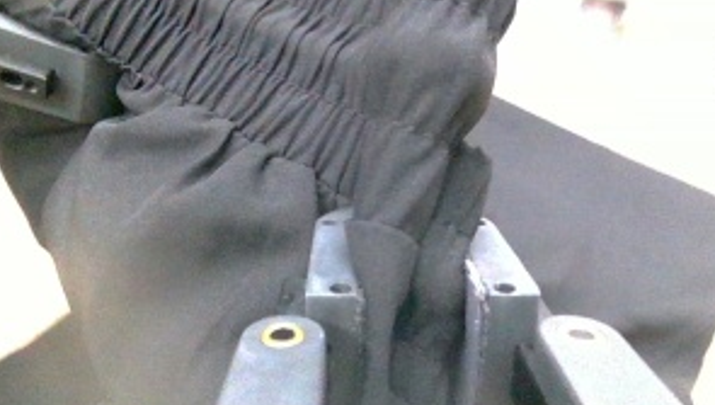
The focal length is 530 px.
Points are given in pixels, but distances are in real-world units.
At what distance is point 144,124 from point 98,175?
1.6 centimetres

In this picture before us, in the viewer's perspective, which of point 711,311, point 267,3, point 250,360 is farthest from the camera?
point 711,311

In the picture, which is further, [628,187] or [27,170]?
[628,187]

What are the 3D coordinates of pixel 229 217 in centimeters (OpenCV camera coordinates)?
(-2.6, 0.3, 10.8)

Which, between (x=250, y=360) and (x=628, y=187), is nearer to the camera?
(x=250, y=360)

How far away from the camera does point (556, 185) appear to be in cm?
27.1

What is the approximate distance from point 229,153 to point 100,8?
6.0 centimetres

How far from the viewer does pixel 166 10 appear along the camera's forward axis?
145mm

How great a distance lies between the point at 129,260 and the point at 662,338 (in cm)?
21.0

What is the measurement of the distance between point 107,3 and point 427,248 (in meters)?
0.116

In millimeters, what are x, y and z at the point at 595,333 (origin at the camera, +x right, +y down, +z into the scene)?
(31, 17, 68)

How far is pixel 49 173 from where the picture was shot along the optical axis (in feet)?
0.505

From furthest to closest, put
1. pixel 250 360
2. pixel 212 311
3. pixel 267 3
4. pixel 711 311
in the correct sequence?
pixel 711 311 > pixel 267 3 > pixel 212 311 > pixel 250 360

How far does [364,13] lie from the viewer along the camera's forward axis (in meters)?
0.128

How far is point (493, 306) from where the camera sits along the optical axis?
0.074 metres

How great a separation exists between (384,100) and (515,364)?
49 millimetres

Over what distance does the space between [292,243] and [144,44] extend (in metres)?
0.077

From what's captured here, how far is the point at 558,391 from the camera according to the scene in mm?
60

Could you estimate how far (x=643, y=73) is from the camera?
363 mm

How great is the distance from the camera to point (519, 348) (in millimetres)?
73

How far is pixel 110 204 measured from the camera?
0.117m

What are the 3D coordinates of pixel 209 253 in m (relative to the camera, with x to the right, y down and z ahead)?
(-0.030, 0.010, 0.107)

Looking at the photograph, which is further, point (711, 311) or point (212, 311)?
point (711, 311)
